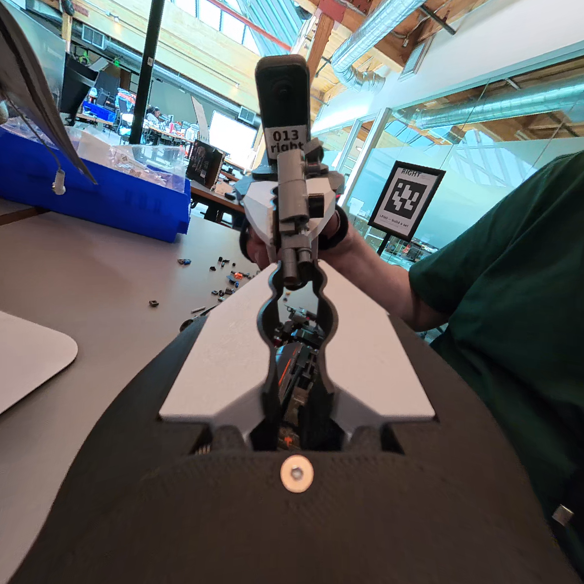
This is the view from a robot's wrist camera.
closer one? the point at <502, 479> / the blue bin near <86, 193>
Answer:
The point at <502, 479>.
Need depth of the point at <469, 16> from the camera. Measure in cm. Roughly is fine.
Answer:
267 cm.
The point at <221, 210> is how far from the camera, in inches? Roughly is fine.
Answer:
70 in.
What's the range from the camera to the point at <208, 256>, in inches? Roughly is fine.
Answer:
22 in.
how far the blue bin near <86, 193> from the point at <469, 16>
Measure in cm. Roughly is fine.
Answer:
413 cm.
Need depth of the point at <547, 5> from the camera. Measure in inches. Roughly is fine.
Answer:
76 in.
